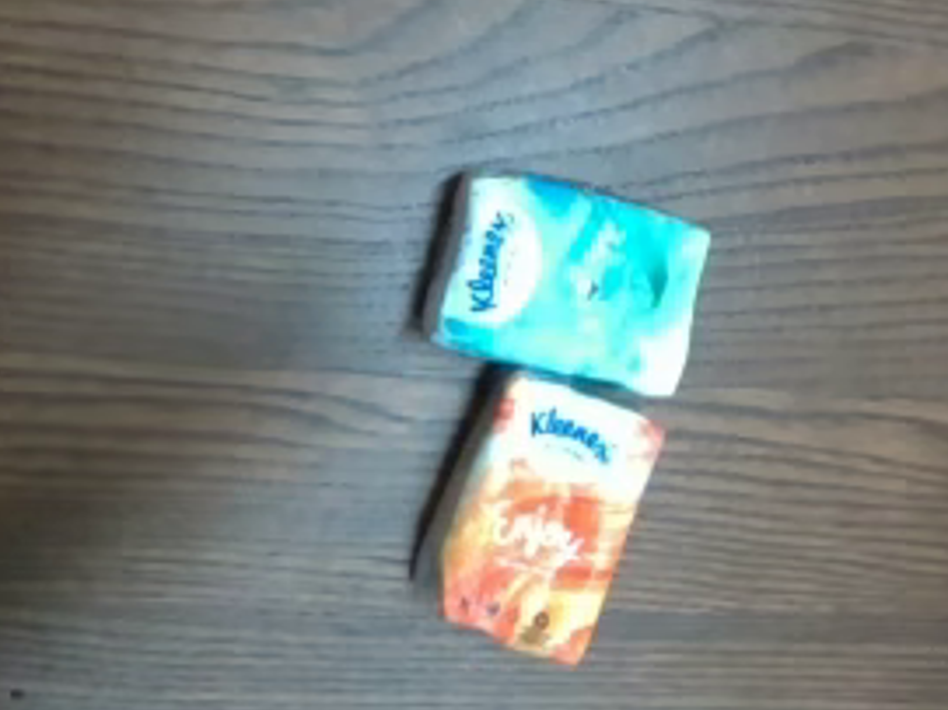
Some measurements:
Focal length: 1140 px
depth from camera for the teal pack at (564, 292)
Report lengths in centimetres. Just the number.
32.7
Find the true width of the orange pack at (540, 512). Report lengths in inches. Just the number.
2.1
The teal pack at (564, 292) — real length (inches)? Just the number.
2.9
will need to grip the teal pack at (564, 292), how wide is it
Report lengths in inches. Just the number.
2.0
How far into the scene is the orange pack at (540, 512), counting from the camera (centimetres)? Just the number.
32.9
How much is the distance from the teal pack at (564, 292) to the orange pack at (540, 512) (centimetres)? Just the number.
6.4
